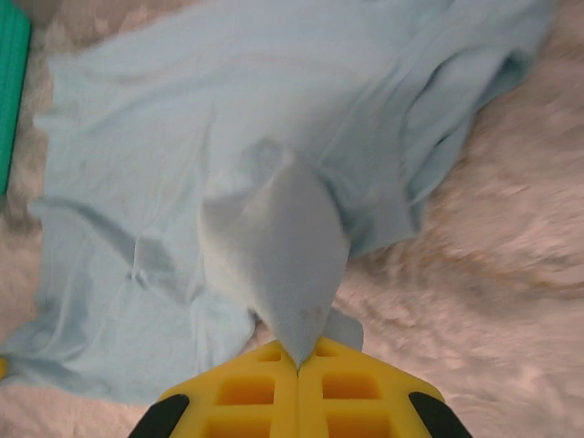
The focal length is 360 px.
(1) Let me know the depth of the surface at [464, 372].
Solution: I'd estimate 9.6 in.
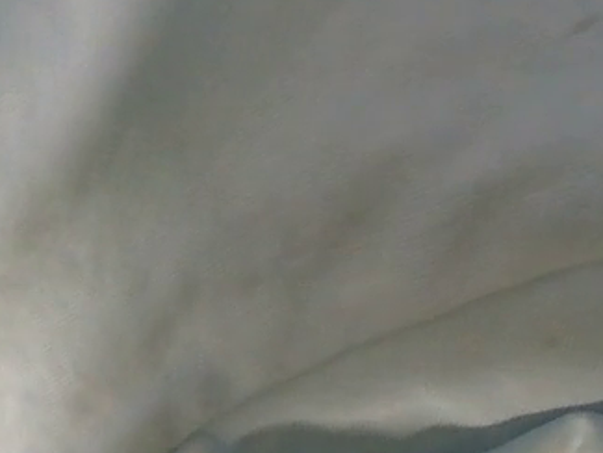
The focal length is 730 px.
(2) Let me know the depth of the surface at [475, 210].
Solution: I'd estimate 3.1 in.
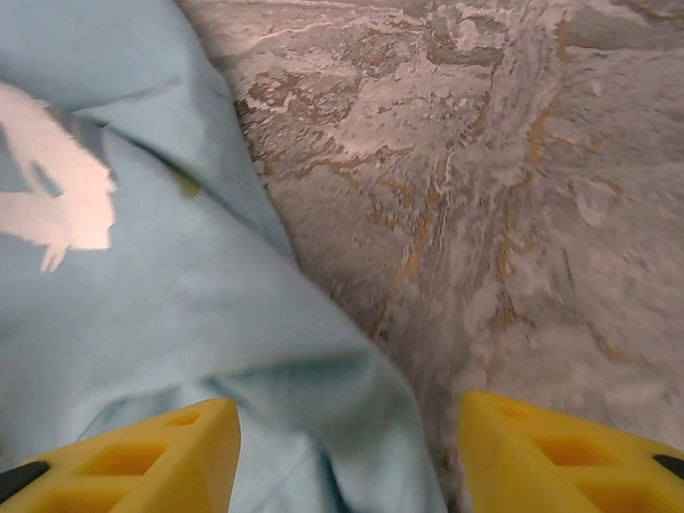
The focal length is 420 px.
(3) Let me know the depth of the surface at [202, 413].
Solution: I'd estimate 3.3 in.
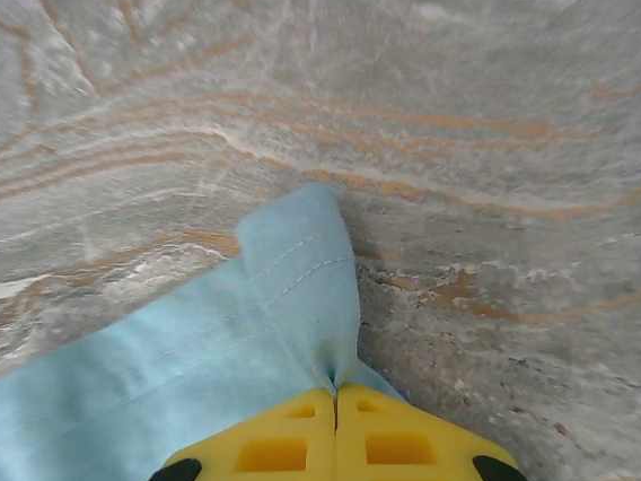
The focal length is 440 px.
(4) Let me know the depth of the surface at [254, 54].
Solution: I'd estimate 4.8 in.
